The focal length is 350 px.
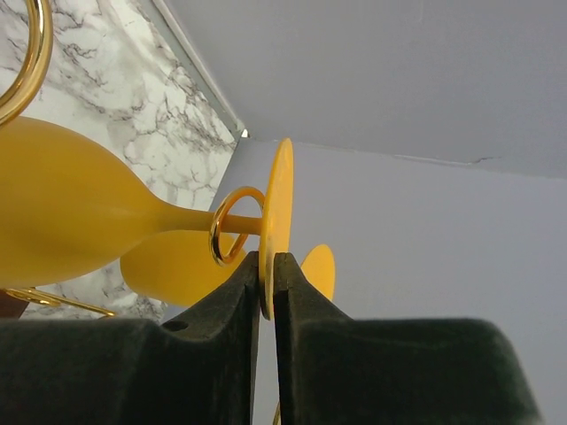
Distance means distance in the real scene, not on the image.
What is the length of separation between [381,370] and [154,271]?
27.4 centimetres

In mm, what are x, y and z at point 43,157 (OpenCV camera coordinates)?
(-109, -26, 155)

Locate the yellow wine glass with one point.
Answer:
(71, 208)

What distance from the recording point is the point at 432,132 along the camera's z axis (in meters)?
0.50

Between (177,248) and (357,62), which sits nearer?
(177,248)

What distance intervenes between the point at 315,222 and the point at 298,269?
0.46 m

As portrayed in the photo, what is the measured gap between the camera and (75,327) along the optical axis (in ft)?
0.11

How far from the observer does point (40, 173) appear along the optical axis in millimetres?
152

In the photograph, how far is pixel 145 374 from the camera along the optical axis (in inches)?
1.27

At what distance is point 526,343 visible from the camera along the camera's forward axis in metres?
0.43

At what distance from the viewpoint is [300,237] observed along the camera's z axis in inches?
22.65

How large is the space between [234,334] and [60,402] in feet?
0.14

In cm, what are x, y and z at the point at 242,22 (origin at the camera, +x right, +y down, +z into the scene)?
(-5.3, -23.5, 42.4)

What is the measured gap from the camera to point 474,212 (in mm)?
513

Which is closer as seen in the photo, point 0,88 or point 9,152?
point 9,152

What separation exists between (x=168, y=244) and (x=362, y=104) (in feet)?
1.14

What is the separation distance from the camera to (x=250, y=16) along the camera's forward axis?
1.350 ft

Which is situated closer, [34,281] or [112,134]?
[34,281]
